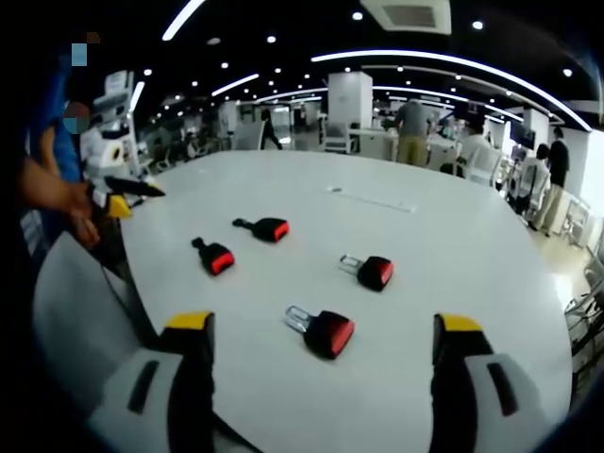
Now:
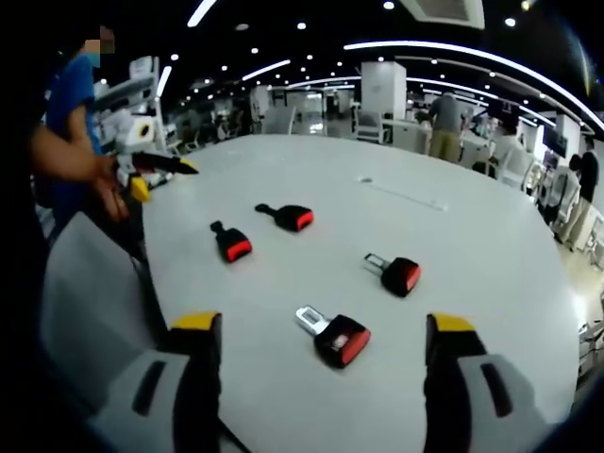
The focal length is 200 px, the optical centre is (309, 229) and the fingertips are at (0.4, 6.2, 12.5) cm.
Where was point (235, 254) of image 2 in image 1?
[219, 266]
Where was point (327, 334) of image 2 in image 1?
[314, 329]
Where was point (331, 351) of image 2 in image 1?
[321, 344]
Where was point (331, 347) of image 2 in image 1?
[320, 341]
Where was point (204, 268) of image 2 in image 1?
[190, 282]
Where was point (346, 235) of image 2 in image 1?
[321, 241]
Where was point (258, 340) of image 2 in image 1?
[249, 341]
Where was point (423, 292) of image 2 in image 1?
[398, 285]
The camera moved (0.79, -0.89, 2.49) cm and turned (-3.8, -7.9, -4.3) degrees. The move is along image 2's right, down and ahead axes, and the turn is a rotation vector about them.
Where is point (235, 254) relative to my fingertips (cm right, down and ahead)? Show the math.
Match in image 1: (219, 266)
Lens distortion: too large to triangulate
Depth ≈ 31.0 cm
Right of the camera ≈ -12.1 cm
Down from the camera ≈ 4.0 cm
Offset = (right, down, depth) - fingertips = (-12.1, 4.0, 31.0) - (0.4, 6.2, 12.5) = (-12.5, -2.2, 18.5) cm
Would closing now pinch that exact spot? no
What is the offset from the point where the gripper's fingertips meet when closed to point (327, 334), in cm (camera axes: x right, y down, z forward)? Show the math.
Match in image 1: (314, 329)
Lens distortion: too large to triangulate
Depth ≈ 18.8 cm
Right of the camera ≈ 1.8 cm
Down from the camera ≈ 11.0 cm
Offset = (right, down, depth) - fingertips = (1.8, 11.0, 18.8) - (0.4, 6.2, 12.5) = (1.4, 4.8, 6.3) cm
Would closing now pinch that exact spot? no
